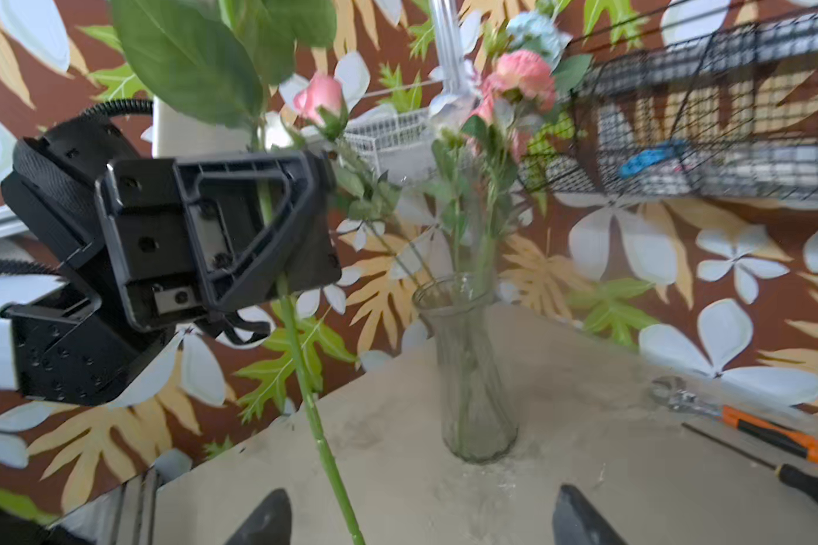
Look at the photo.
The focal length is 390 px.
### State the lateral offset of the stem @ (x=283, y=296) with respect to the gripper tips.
left: 0.064 meters

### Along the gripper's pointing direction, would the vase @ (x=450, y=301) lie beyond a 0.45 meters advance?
no

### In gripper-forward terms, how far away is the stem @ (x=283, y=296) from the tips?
0.096 meters

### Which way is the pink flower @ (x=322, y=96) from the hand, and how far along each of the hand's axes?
left: 0.107 meters; up: 0.068 meters; forward: 0.395 meters

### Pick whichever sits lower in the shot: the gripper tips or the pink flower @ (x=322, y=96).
the gripper tips

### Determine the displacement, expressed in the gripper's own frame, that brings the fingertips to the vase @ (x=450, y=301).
right: 0.034 meters; down: 0.141 meters; forward: 0.354 meters

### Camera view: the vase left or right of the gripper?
right

